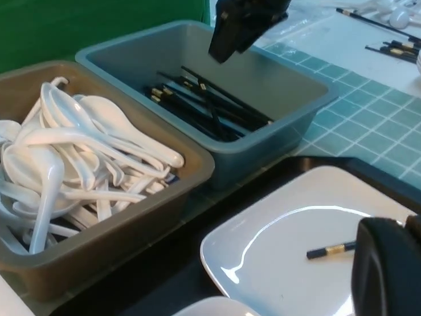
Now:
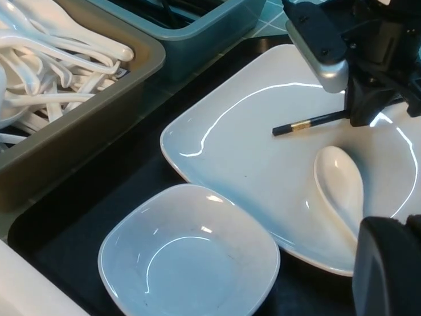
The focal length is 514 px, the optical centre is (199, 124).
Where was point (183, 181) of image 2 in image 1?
[220, 293]
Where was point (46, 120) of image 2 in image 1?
[95, 215]
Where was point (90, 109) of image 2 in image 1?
[140, 211]
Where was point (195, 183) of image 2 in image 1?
[231, 298]
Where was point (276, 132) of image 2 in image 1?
[310, 255]
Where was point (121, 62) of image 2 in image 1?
[171, 167]
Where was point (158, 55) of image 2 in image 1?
[208, 165]
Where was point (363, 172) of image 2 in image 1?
hidden
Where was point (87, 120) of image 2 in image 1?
[135, 220]
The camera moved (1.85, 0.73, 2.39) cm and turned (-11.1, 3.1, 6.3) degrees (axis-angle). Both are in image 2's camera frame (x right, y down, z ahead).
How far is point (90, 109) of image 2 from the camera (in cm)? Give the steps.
Match in image 1: (140, 211)
Lens distortion: small
Without the rotation = (140, 211) rotated by (11.1, -3.1, -6.3) degrees = (117, 118)
Shift in x = 117 − 90 = 27 px
Pixels from centre = 117 − 199 = -82 px
Depth = (focal length × move right − pixels from centre × move ahead) / shift = (514 × 1.85 − (-82) × 2.39) / 27 = (950.9 − (-195.98)) / 27 = 1146.88 / 27 = 42.5 cm
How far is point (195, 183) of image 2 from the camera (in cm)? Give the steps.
Match in image 1: (231, 298)
Lens distortion: small
Without the rotation = (231, 298) rotated by (11.1, -3.1, -6.3) degrees = (215, 190)
Shift in x = 215 − 195 = 20 px
Pixels from centre = 215 − 199 = 16 px
Depth = (focal length × move right − pixels from centre × move ahead) / shift = (514 × 1.85 − 16 × 2.39) / 20 = (950.9 − 38.24) / 20 = 912.66 / 20 = 45.6 cm
